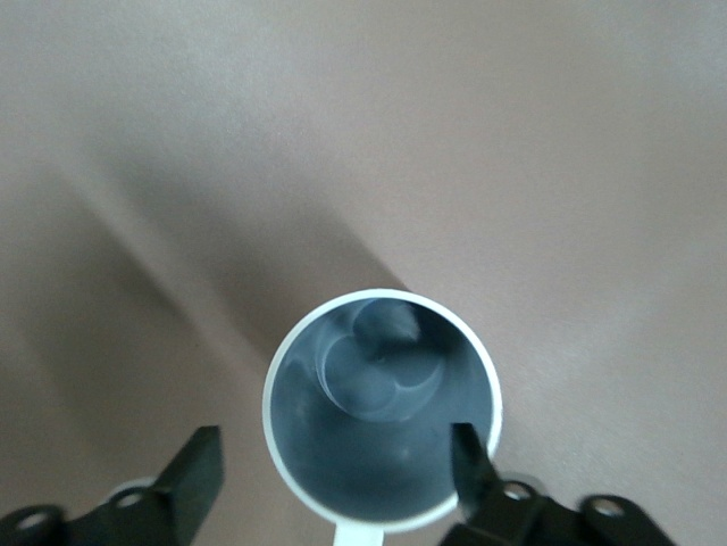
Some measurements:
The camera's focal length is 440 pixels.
| foreground pick, the spot at (304, 480) vs the spot at (534, 121) | The spot at (304, 480) |
| the spot at (225, 274) z-depth | 25.1 centimeters |
| depth to the spot at (175, 410) | 25.3 centimeters |
